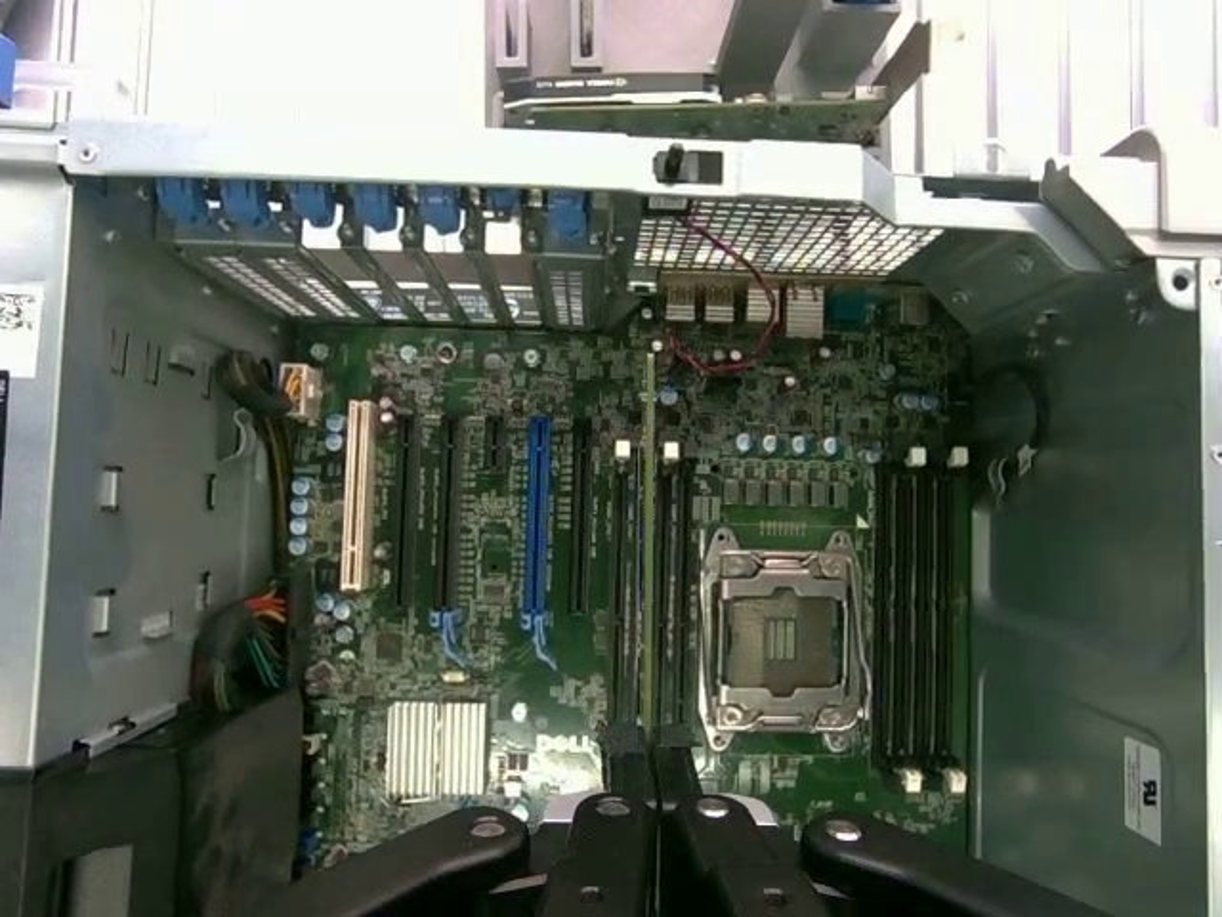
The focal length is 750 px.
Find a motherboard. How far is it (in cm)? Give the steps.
Position in the image: (566, 535)
Edge pixels: (316, 584), (965, 567)
Apparent span = √((965 - 316)² + (584 - 567)²) = 649 px
Actual span ≈ 30.6 cm
Depth = focal length × actual span / apparent span = 750 × 30.6 / 649 = 35.4 cm
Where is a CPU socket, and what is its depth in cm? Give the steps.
Position in the image: (783, 650)
Edge pixels: (784, 551), (784, 730)
Apparent span = 730 - 551 = 179 px
Actual span ≈ 8.3 cm
Depth = focal length × actual span / apparent span = 750 × 8.3 / 179 = 34.8 cm
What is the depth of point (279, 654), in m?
0.326
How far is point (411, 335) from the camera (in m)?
0.358
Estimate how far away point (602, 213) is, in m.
0.253
